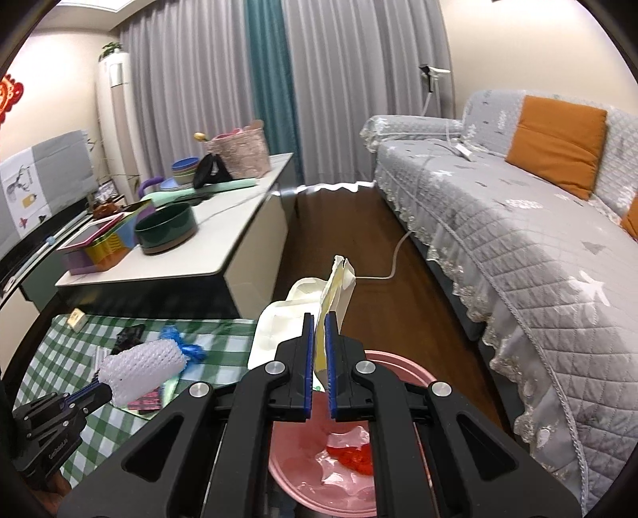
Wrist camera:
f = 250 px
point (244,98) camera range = 160.0 centimeters.
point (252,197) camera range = 63.2 centimeters.
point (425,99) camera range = 157.0 centimeters.
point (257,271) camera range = 53.7 centimeters.
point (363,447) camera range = 36.8 centimeters.
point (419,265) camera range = 95.9 centimeters.
